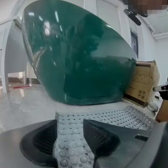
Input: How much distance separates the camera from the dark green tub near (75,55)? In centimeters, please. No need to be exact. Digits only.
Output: 29
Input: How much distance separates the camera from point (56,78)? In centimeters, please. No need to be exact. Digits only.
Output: 31
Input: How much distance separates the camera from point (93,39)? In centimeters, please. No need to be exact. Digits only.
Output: 28
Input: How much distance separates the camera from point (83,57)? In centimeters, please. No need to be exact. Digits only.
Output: 30
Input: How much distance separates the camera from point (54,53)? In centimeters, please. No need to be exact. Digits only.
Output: 25
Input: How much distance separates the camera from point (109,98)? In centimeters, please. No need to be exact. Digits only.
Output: 52
